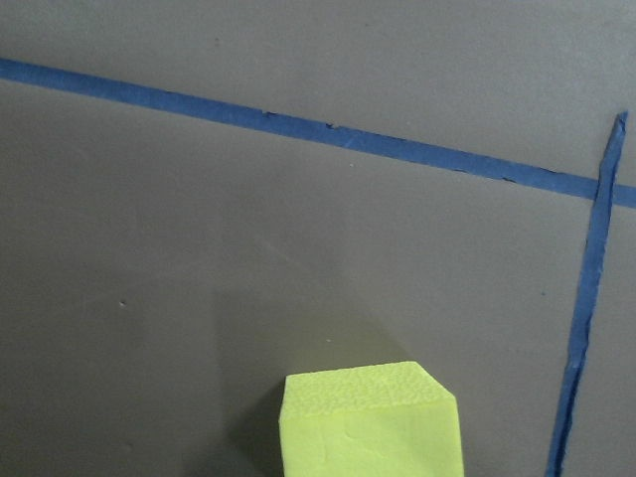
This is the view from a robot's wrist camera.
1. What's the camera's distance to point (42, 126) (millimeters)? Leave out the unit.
217
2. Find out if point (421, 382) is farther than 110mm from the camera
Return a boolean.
true
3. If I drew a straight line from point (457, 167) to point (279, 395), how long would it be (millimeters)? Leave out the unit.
136
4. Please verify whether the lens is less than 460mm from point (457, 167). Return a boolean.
true
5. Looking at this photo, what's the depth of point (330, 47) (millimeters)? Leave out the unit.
223
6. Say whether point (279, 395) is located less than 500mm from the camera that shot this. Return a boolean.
true
